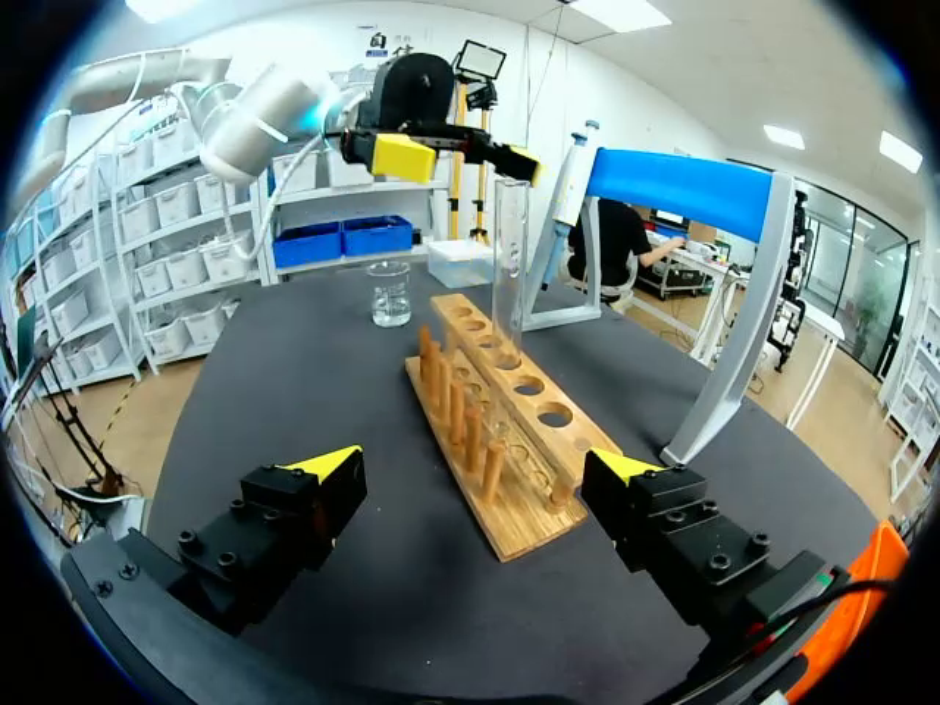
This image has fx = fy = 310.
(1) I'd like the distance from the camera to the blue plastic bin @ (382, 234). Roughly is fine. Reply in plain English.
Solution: Approximately 165 cm.
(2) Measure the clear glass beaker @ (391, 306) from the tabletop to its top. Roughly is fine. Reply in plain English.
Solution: It's 8 cm tall.
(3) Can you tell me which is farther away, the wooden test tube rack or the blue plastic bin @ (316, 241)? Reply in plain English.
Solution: the blue plastic bin
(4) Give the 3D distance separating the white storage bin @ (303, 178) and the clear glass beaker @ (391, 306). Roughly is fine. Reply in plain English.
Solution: I'd say 155 cm.
